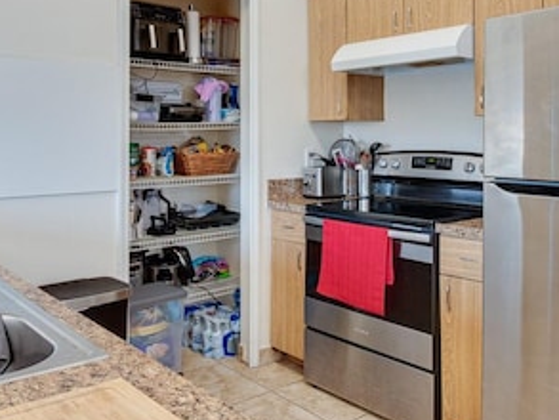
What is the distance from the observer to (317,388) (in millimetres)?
3007

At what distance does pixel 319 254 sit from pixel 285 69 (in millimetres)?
1087

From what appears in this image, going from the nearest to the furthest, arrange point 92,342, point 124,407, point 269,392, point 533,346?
point 124,407 < point 92,342 < point 533,346 < point 269,392

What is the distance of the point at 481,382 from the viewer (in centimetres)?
227

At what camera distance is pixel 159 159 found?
317 centimetres

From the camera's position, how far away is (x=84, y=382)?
89 cm

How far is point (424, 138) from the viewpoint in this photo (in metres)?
3.18

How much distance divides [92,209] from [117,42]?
0.77 metres

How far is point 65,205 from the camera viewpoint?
256 centimetres

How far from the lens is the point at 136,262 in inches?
128

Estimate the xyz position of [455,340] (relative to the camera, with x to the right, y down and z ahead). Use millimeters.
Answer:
(702, 521, 2413)

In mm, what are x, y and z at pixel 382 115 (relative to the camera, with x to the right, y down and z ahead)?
(589, -549, 3371)

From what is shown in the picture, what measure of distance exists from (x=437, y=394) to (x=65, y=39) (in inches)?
86.0

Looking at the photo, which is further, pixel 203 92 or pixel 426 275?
pixel 203 92

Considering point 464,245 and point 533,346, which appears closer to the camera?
point 533,346

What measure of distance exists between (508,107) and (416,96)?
131 cm

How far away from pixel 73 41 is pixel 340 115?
4.76 ft

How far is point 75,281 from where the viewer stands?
258cm

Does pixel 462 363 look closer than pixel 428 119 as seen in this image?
Yes

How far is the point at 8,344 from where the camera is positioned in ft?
4.03

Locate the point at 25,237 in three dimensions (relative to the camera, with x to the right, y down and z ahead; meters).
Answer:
(-1.08, 0.11, 2.46)

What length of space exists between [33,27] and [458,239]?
1.96m

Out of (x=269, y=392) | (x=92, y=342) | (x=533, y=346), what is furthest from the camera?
(x=269, y=392)
